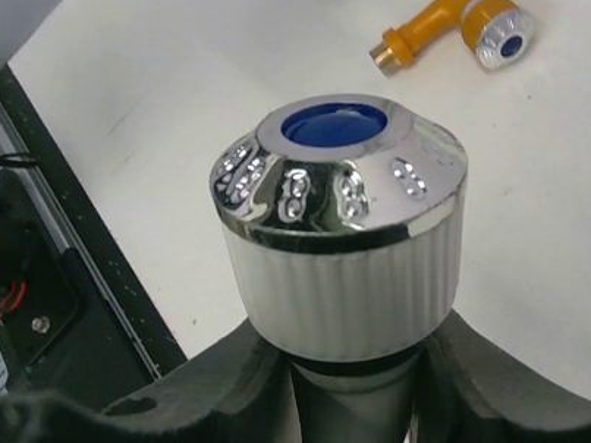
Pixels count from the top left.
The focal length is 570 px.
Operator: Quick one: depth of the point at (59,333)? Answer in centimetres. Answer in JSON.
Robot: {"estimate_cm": 46.6}
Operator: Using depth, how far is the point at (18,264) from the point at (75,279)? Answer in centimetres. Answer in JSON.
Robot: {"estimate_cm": 5.5}
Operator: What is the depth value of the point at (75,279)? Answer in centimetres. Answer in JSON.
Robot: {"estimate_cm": 48.0}
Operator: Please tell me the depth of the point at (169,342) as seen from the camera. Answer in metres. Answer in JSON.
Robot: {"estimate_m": 0.420}
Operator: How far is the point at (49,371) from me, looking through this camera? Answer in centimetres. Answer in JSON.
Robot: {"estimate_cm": 46.1}
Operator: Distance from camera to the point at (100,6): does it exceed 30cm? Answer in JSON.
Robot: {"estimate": true}
